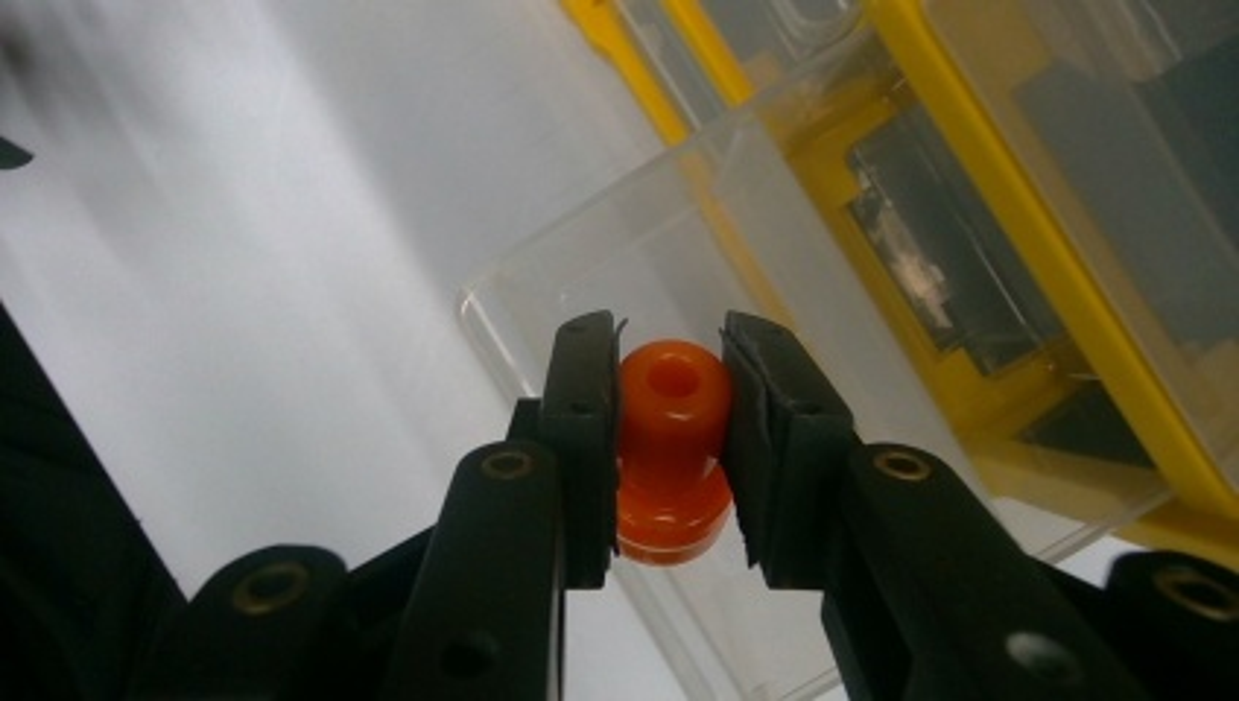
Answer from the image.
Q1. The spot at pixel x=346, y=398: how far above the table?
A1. 0 mm.

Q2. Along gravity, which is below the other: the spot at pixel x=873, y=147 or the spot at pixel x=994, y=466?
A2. The spot at pixel x=873, y=147.

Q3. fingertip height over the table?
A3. 225 mm.

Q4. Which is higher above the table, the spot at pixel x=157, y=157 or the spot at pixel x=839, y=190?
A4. The spot at pixel x=839, y=190.

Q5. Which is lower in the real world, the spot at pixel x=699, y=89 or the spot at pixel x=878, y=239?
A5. The spot at pixel x=699, y=89.

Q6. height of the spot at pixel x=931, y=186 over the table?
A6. 133 mm.

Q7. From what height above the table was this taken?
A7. 337 mm.

